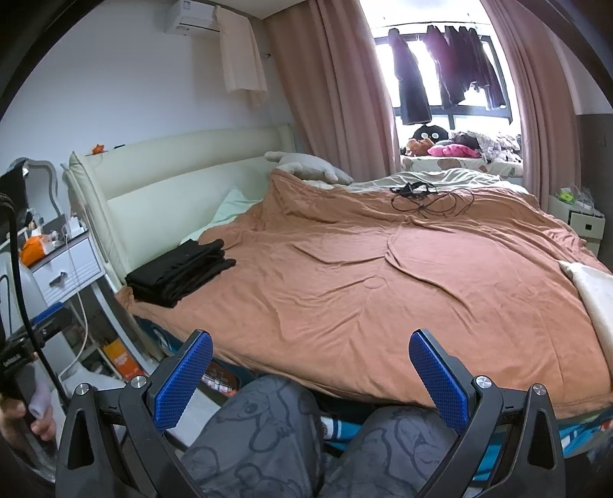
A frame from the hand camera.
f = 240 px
**Question:** Depth to the spot at pixel (289, 71), please. Use m. A rough figure will do.
**Answer:** 1.6 metres

**Question:** What's the distance to the spot at pixel (299, 122) from the camera position (m)? A rough figure will do.
**Answer:** 1.8 metres

**Question:** Need depth of the spot at pixel (214, 112) from the camera. Use m. A rough figure will do.
**Answer:** 1.4 metres

